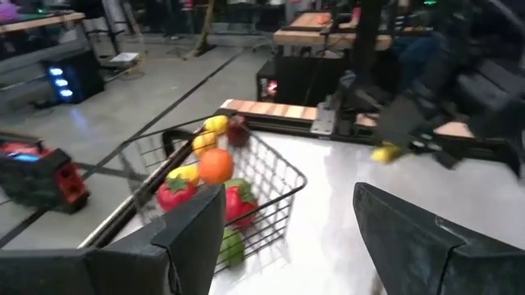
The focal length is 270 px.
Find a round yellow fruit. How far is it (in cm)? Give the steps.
Position in the image: (205, 142)
Edge pixels: (193, 148), (216, 136)
Span in the image = √((216 − 193)² + (148 − 136)²) = 26 px
True span ≈ 6.4 cm
Distance from the camera = focal length × true span ÷ span in the image = 270 × 6.4 ÷ 26 = 66.5 cm
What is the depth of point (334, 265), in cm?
40.4
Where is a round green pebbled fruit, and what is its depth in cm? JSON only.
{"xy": [232, 246], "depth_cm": 38.4}
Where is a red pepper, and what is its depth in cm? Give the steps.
Position in the image: (177, 189)
Edge pixels: (158, 201), (191, 182)
Span in the image = √((191 − 158)² + (201 − 182)²) = 38 px
True span ≈ 6.3 cm
Distance from the camera = focal length × true span ÷ span in the image = 270 × 6.3 ÷ 38 = 44.8 cm
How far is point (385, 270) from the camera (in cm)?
8.5
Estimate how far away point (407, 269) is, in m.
0.07
